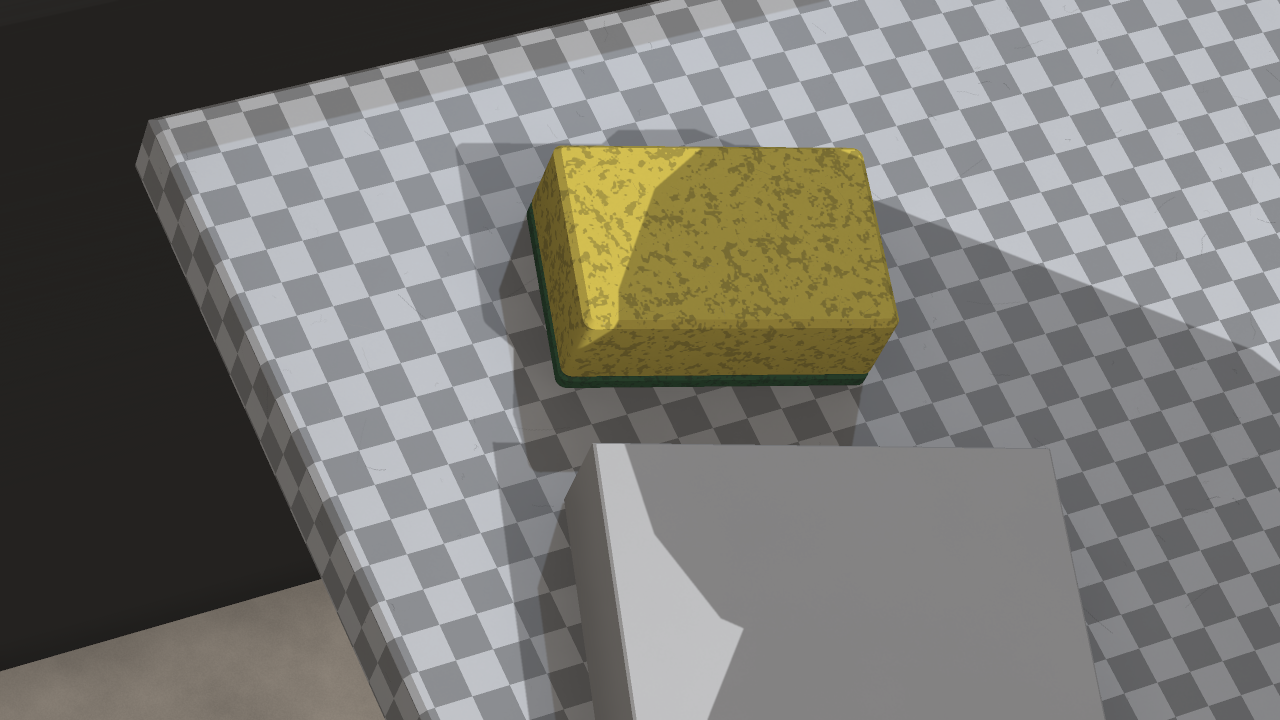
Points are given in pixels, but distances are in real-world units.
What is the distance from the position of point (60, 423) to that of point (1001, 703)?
0.743m

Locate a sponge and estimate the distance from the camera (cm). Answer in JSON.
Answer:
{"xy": [710, 266], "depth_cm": 129.5}

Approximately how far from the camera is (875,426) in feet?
4.355

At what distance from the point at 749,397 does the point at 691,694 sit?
13.3 cm

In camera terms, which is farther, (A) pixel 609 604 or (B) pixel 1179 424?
(B) pixel 1179 424

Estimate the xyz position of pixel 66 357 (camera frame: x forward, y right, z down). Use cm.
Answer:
(183.7, -24.6, -0.1)

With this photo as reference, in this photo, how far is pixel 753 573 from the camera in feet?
4.085

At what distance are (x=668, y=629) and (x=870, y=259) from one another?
151mm

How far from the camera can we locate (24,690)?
2.095m

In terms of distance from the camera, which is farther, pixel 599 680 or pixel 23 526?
pixel 23 526

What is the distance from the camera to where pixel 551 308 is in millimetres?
1307

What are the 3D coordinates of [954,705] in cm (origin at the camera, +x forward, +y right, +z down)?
(124.0, 9.1, 10.0)

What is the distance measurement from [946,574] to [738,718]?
0.280ft

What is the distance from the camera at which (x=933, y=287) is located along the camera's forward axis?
136.1 centimetres

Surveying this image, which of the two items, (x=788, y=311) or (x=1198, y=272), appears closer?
(x=788, y=311)

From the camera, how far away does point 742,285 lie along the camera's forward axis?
1.295 metres

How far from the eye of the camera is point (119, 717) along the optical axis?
2.101m

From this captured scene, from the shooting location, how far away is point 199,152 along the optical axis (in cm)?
131.4
